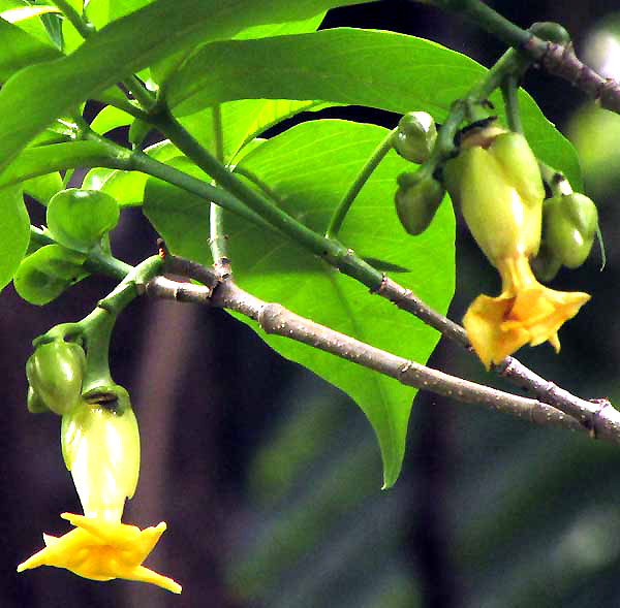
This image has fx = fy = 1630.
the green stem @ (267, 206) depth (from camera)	32.1 centimeters
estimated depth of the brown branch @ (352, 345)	32.0 centimeters
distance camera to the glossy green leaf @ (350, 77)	30.6 centimeters
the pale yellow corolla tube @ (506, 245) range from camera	26.9 centimeters
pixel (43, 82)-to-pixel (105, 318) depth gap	8.3 centimeters
